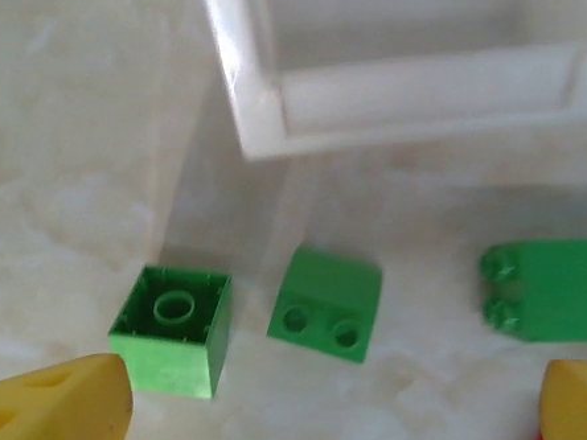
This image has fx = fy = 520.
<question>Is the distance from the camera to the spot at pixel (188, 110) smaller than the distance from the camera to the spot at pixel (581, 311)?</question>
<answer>nope</answer>
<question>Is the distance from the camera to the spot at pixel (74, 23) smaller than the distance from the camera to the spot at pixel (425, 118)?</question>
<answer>nope</answer>
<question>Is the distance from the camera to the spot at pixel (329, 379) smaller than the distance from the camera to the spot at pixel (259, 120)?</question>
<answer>nope</answer>
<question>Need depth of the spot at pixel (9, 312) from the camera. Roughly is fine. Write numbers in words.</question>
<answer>two hundred two millimetres</answer>
